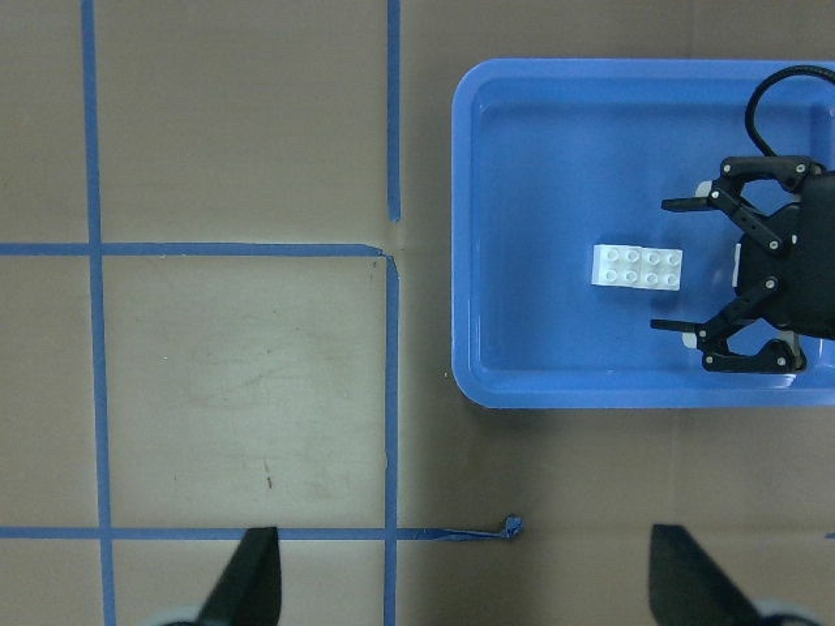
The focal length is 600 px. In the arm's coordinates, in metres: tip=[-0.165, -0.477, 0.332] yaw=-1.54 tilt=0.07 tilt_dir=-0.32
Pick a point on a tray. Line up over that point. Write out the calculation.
Tray: pixel (572, 146)
Where the gripper would land: (429, 365)
Error right in the image ≈ 0.119 m
Error up in the image ≈ 0.174 m
Image right, in the arm's axes = (cos(yaw), sin(yaw)) = (cos(-1.54), sin(-1.54)) = (0.031, -1.000)
Image up, in the arm's axes = (-sin(yaw), cos(yaw)) = (1.000, 0.031)
Move = error right × image right + error up × image up = 0.119 × (0.031, -1.000) + 0.174 × (1.000, 0.031) = (0.178, -0.114) m
Goal = tip + move = (-0.165, -0.477) + (0.178, -0.114) = (0.013, -0.591) m
Length of the move = √(0.178² + (-0.114)²) = 0.211 m
Already lined up (within 0.02 m)? 0.211 ≥ 0.02, so no
